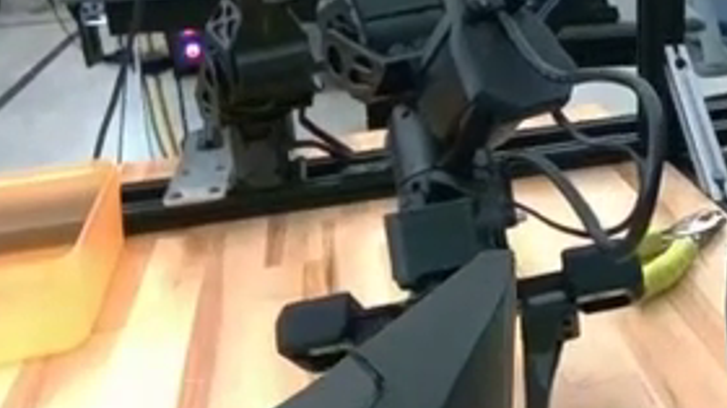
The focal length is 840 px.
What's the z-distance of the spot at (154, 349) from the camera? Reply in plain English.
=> That's 58.4 centimeters.
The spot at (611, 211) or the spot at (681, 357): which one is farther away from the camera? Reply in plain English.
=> The spot at (611, 211) sits farther back.
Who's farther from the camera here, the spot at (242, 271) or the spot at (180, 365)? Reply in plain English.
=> The spot at (242, 271) is more distant.
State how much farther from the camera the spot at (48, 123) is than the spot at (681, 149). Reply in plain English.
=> Looks like 287.7 centimeters.
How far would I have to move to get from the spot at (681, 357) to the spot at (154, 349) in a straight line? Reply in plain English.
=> Approximately 33.2 centimeters.
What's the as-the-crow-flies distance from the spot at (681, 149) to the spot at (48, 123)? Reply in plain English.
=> It's about 325.5 centimeters.
